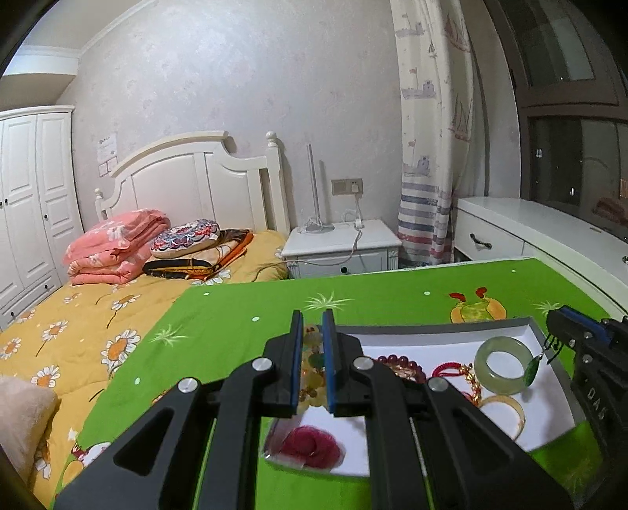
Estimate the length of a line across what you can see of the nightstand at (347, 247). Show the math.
True span: about 52.3 cm
Opposite edges: (282, 255), (401, 242)
Span in the image = sqrt((401 - 282)^2 + (255 - 242)^2) = 120 px
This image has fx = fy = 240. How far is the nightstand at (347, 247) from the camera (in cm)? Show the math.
Depth = focal length * true span / span in the image = 240 * 52.3 / 120 = 104.6 cm
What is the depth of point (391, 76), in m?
1.03
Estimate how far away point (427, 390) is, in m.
0.06
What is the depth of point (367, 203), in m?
1.35
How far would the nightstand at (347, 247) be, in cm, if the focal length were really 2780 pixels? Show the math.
Depth = focal length * true span / span in the image = 2780 * 52.3 / 120 = 1211.6 cm
